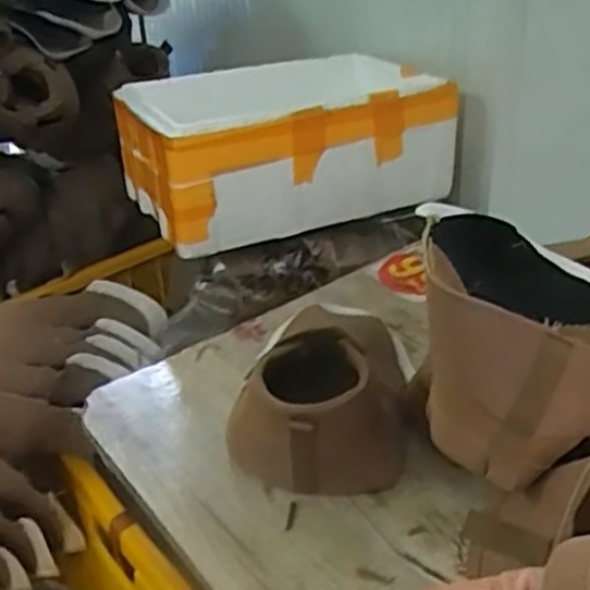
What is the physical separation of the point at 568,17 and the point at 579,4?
20mm

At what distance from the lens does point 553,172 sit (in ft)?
3.32

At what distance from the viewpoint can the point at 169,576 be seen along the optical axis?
2.641 feet

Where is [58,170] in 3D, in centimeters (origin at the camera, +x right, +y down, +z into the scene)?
(-43.9, -23.2, 141.5)

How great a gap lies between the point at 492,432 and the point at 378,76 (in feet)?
2.78

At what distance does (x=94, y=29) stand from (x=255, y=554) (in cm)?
86.8

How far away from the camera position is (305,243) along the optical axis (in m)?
1.04

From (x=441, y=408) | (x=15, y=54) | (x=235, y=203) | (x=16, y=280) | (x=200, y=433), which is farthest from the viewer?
(x=16, y=280)

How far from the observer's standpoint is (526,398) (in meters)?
0.49

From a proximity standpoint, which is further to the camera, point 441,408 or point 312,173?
point 312,173

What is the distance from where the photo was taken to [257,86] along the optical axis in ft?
3.89

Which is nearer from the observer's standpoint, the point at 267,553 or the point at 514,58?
the point at 267,553

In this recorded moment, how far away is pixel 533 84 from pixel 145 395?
2.095ft

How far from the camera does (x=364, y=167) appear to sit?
1.01m

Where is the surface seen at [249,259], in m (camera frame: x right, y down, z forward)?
(-0.062, -0.049, 1.051)

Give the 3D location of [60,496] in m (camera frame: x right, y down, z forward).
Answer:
(-0.262, 0.224, 0.878)

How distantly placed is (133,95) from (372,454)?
720mm

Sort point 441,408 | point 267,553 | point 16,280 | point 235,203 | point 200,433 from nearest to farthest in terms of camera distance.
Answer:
1. point 441,408
2. point 267,553
3. point 200,433
4. point 235,203
5. point 16,280

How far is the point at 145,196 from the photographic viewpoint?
1105 mm

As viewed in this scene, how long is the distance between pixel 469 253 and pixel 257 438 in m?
0.23

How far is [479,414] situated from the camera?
510 mm

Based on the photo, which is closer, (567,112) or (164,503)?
(164,503)

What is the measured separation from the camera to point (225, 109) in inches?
46.13
